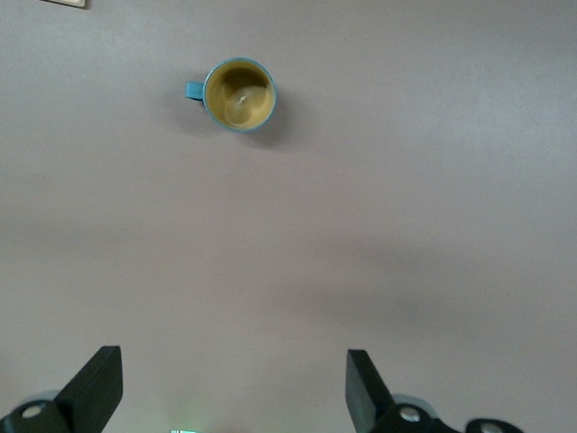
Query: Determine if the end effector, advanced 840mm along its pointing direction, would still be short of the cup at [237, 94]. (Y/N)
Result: N
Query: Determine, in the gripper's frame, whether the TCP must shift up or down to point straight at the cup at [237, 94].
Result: Up.
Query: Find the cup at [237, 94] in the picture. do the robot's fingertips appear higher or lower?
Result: Lower.
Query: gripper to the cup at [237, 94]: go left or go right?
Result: Left.
